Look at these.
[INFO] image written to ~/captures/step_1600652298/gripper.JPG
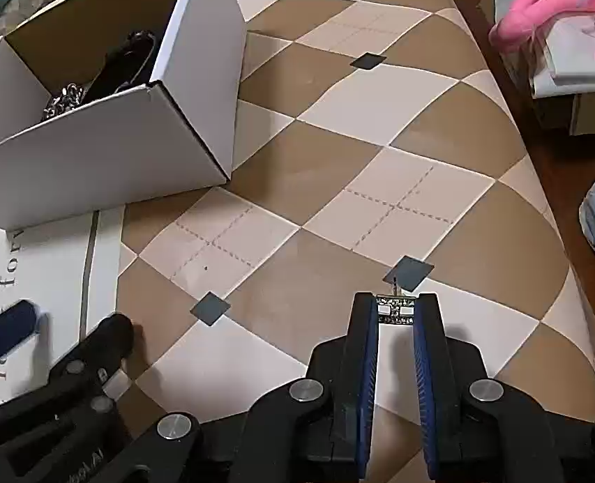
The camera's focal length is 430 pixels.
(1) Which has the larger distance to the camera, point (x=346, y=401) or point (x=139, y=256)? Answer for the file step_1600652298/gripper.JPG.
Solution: Point (x=139, y=256)
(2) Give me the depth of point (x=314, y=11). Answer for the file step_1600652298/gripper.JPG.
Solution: 0.240 m
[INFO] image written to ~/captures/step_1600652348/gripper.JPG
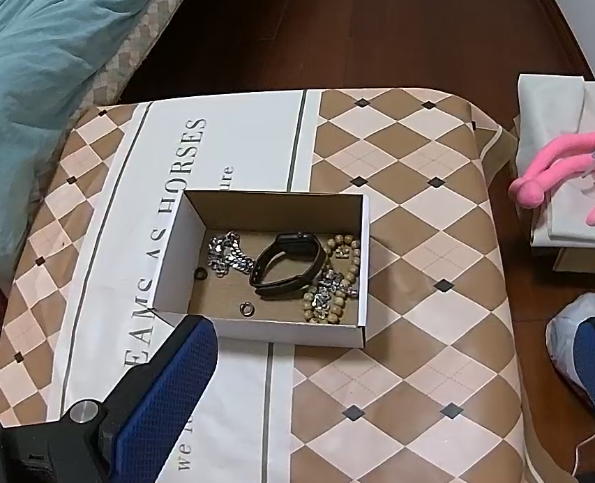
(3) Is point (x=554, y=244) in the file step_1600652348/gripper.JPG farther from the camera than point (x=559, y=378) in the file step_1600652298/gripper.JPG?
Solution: Yes
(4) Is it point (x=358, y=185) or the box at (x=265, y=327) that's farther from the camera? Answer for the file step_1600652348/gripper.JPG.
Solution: Point (x=358, y=185)
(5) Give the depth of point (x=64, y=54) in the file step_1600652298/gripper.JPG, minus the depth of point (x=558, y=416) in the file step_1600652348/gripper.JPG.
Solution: -0.402 m
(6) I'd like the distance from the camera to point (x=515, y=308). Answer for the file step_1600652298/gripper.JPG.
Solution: 0.133 m
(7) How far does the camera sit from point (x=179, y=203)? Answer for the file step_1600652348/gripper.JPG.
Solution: 0.388 m
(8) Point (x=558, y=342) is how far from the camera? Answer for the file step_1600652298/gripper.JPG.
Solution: 0.124 m
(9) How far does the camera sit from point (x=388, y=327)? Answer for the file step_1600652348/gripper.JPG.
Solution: 0.376 m
